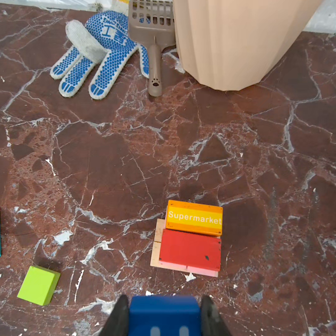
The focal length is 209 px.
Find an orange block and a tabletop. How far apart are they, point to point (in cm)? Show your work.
Orange block: pixel (194, 217), depth ≈ 21.5 cm
Tabletop: pixel (322, 191), depth ≈ 27.5 cm
Difference across the image ≈ 17.9 cm
Depth difference = 27.5 - 21.5 = 6.0 cm
Total distance = √(difference across the image² + depth difference²) = √(17.9² + 6.0²) = 18.9 cm
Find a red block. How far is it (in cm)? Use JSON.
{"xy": [193, 255], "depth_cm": 20.4}
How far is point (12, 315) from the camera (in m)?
0.226
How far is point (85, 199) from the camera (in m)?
0.267
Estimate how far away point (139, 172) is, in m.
0.279
